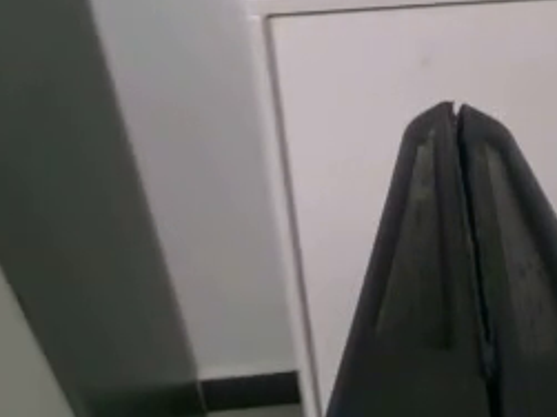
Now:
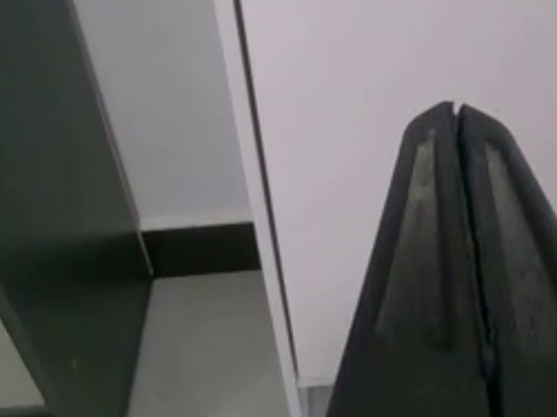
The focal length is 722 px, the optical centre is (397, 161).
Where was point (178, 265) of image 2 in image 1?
[229, 402]
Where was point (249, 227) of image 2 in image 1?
[293, 374]
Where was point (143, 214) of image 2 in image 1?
[201, 365]
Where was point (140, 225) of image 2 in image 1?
[199, 374]
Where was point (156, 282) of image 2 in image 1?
[210, 415]
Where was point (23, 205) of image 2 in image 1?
[137, 415]
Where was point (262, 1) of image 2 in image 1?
[329, 338]
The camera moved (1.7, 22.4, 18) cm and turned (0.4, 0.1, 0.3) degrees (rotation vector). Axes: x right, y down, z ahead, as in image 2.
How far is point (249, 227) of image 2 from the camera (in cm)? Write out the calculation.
Match in image 1: (293, 374)
Lens distortion: small
Without the rotation = (293, 374) rotated by (-0.4, -0.1, -0.3) degrees = (293, 380)
Shift in y = 380 - 227 = 153 px
Pixels from centre = 380 - 161 = 219 px
Depth = (focal length * move down - pixels from centre * move ahead) / shift = (722 * 22.4 - 219 * 18) / 153 = (16172.8 - 3942) / 153 = 12230.8 / 153 = 79.9 cm
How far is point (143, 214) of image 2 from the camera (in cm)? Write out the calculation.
Match in image 1: (201, 365)
Lens distortion: small
Without the rotation = (201, 365) rotated by (-0.4, -0.1, -0.3) degrees = (200, 372)
Shift in y = 372 - 214 = 158 px
Pixels from centre = 372 - 161 = 211 px
Depth = (focal length * move down - pixels from centre * move ahead) / shift = (722 * 22.4 - 211 * 18) / 158 = (16172.8 - 3798) / 158 = 12374.8 / 158 = 78.3 cm
